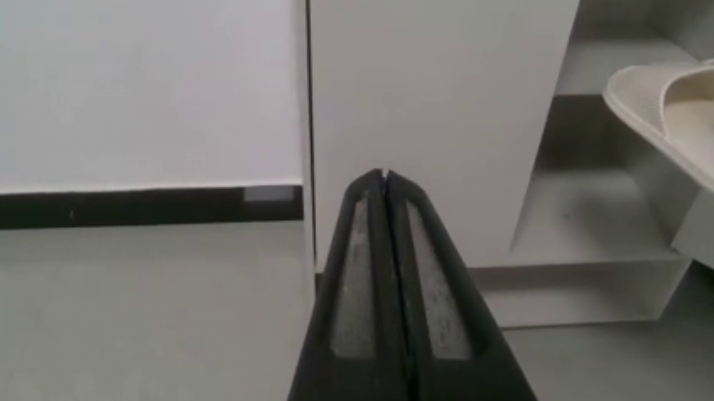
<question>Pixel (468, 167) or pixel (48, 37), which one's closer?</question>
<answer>pixel (468, 167)</answer>
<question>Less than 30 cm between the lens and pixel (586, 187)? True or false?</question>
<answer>false</answer>
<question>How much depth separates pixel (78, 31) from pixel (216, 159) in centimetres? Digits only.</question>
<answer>11.9</answer>
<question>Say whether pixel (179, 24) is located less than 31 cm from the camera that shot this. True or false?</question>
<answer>false</answer>
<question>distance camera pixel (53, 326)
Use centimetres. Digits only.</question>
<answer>64.9</answer>
